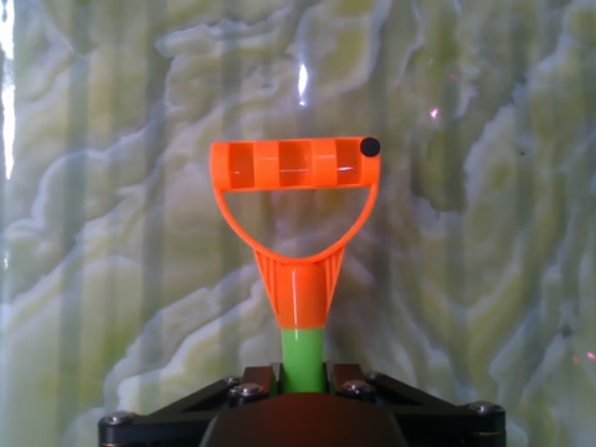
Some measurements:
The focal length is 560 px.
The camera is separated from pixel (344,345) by 29.2 centimeters.
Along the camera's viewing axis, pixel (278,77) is 30.4 centimeters out.
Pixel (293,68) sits 30.5 centimeters from the camera.
